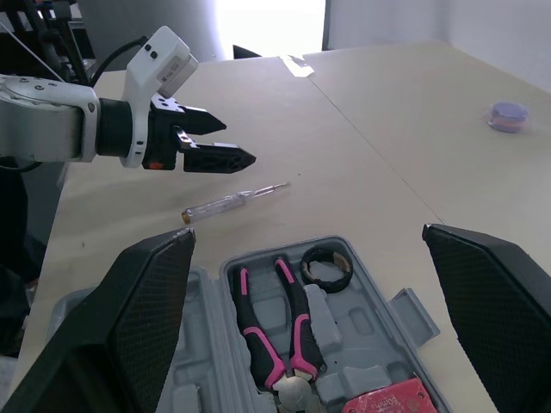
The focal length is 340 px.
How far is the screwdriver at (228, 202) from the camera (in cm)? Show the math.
Real size: about 12.9 cm
Edge pixels: (182, 218), (288, 183)
Size in the image = sqrt((288 - 182)^2 + (218 - 183)^2) = 112 px
Depth = focal length * real size / size in the image = 340 * 12.9 / 112 = 39.2 cm
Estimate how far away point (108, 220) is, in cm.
35.4
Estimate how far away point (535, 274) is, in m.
0.064
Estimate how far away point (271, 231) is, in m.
0.341
